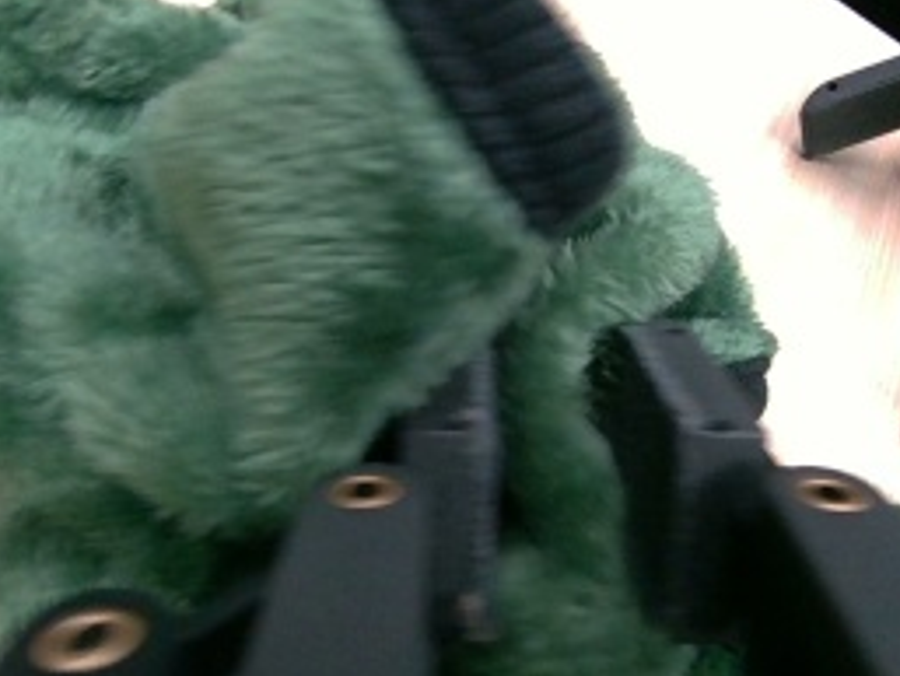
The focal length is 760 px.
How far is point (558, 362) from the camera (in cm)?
9.5
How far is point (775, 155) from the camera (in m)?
0.235
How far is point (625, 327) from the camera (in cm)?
9.6
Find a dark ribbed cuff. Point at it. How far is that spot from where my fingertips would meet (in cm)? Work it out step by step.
Where the fingertips would meet: at (548, 376), depth: about 11.4 cm
Dark ribbed cuff: at (495, 54), depth: about 7.6 cm
Forward = object depth - fingertip depth = 7.6 - 11.4 = -3.8 cm
Right of the fingertips: about -0.8 cm
Down from the fingertips: about -3.4 cm
Distance = sqrt(forward^2 + right^2 + down^2) = sqrt((-3.8)^2 + (-0.8)^2 + (-3.4)^2) = 5.2 cm
